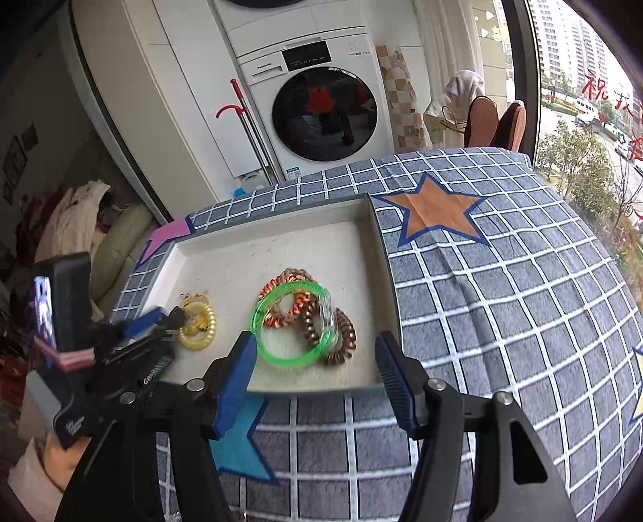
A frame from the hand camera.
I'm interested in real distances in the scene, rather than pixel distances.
line length the spot at x=149, y=117 to the spot at x=255, y=141:
46.8 cm
the spot at x=149, y=117 depth estimate:
64.9 cm
depth reading for the spot at x=255, y=141:
89.4 cm
measured depth of the spot at x=286, y=307:
22.5 cm
larger camera distance the spot at x=248, y=208 or the spot at x=451, y=217:
the spot at x=248, y=208
Distance (the spot at x=286, y=307, the spot at x=220, y=326):
7.9 cm
the spot at x=302, y=286 z distance from camera:
21.9 cm
the spot at x=220, y=326 observed depth:
24.3 cm
